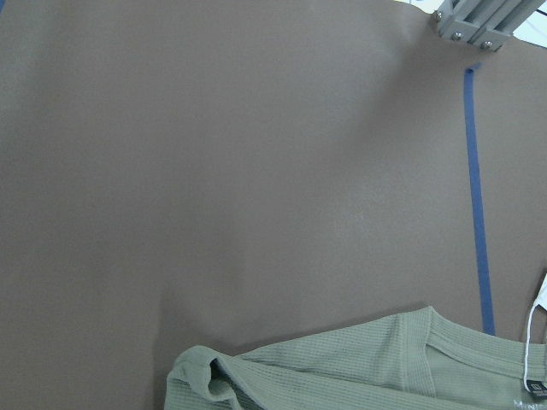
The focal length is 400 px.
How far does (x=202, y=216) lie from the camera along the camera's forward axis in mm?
275

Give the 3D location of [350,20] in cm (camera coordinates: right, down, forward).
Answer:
(7.1, -17.3, 36.6)

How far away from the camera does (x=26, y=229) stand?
0.810ft

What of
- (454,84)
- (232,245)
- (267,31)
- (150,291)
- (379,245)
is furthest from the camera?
(454,84)

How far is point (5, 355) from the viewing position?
0.731ft

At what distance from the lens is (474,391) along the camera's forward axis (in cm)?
27.4

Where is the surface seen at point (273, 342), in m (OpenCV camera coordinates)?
(0.000, 0.088, 0.258)

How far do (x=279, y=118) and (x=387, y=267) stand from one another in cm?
14.1

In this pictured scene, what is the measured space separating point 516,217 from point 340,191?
15.8cm

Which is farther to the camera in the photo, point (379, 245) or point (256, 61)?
point (256, 61)

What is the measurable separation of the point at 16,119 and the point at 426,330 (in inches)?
12.50

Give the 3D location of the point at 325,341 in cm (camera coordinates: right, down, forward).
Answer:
(3.4, 8.9, 26.3)

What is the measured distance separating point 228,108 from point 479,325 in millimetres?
249

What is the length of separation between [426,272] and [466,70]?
208 millimetres

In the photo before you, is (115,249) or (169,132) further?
(169,132)

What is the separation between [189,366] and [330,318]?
3.82 inches

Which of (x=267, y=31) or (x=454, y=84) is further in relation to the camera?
(x=454, y=84)

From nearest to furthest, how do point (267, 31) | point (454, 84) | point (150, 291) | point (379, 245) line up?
point (150, 291), point (379, 245), point (267, 31), point (454, 84)

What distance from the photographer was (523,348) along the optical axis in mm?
294

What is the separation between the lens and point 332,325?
0.883 ft

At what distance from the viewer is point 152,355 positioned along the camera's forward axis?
0.239 meters

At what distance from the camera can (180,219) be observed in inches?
10.65

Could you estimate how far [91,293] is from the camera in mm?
243
